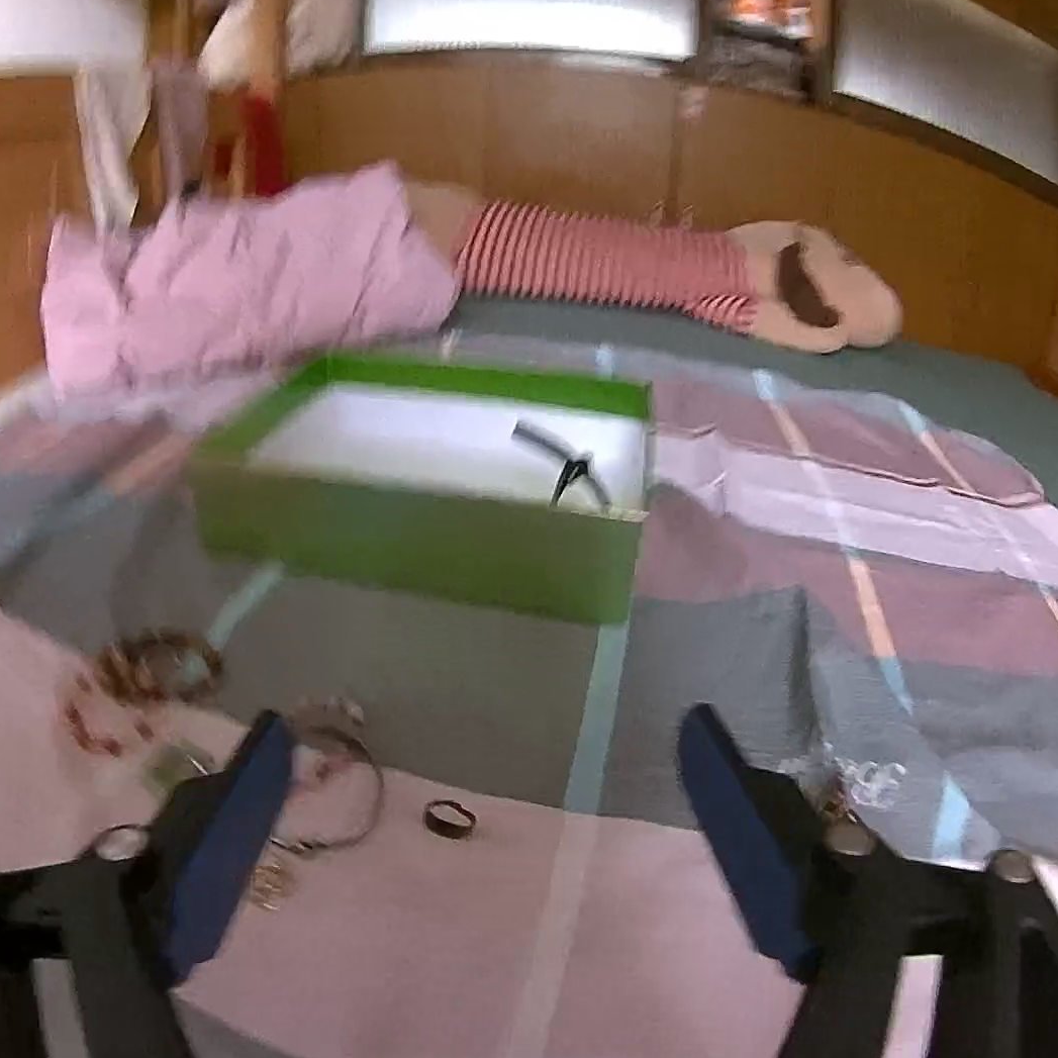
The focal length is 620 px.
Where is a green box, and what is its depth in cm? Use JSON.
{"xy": [422, 537], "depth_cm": 33.2}
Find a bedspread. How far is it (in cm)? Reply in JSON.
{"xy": [535, 1011], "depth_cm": 17.2}
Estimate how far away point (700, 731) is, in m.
0.102
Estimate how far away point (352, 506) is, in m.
0.330
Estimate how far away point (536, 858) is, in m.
0.225
